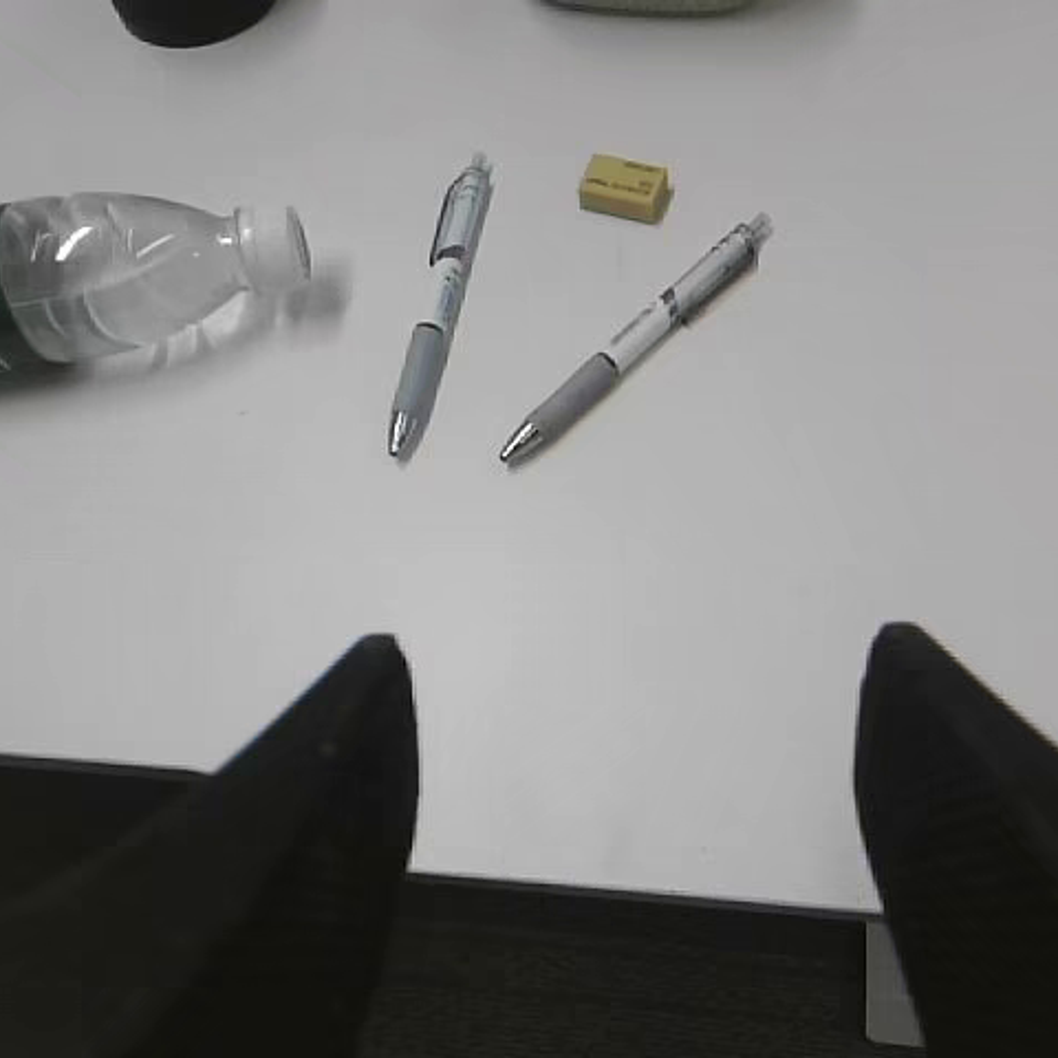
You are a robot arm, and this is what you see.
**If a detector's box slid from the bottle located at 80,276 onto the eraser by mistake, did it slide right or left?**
Right

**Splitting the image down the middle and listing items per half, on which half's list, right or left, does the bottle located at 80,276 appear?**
Left

